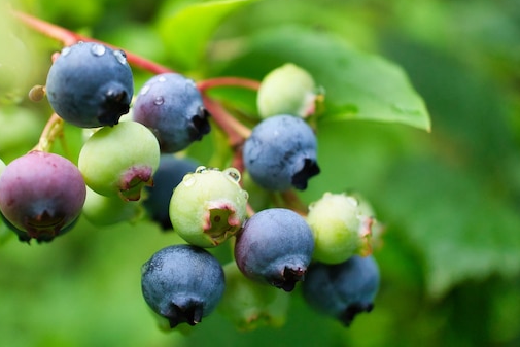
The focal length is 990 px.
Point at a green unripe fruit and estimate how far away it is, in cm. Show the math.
Pixel: (208, 206)
Edge pixels: (183, 239), (236, 170)
Size in the image = √((236 − 183)² + (239 − 170)²) = 87 px
True size ≈ 1.3 cm
Depth = focal length × true size / size in the image = 990 × 1.3 / 87 = 14.8 cm
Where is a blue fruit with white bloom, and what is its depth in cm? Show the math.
Pixel: (90, 84)
Edge pixels: (47, 75), (132, 95)
Size in the image = √((132 − 47)² + (95 − 75)²) = 87 px
True size ≈ 1.3 cm
Depth = focal length × true size / size in the image = 990 × 1.3 / 87 = 14.8 cm
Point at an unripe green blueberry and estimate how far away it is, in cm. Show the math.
Pixel: (119, 160)
Edge pixels: (84, 180), (156, 139)
Size in the image = √((156 − 84)² + (180 − 139)²) = 83 px
True size ≈ 1.2 cm
Depth = focal length × true size / size in the image = 990 × 1.2 / 83 = 14.3 cm
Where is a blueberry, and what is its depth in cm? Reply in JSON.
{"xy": [40, 194], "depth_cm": 14.2}
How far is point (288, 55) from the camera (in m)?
0.21
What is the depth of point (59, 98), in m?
0.15
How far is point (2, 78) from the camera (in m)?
0.17
